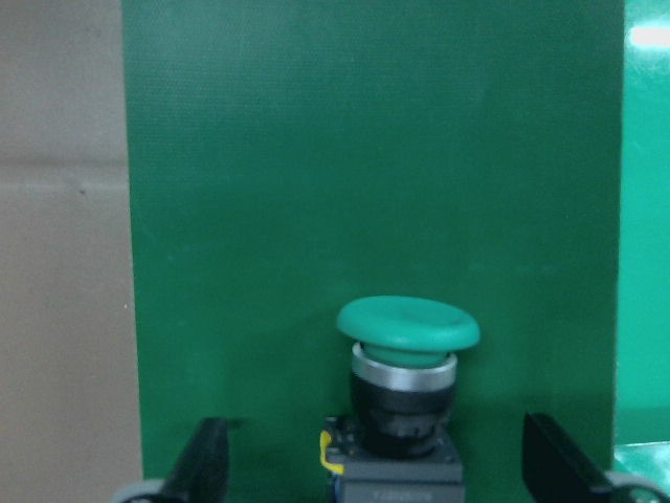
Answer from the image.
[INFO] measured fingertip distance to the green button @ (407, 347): 4.2 cm
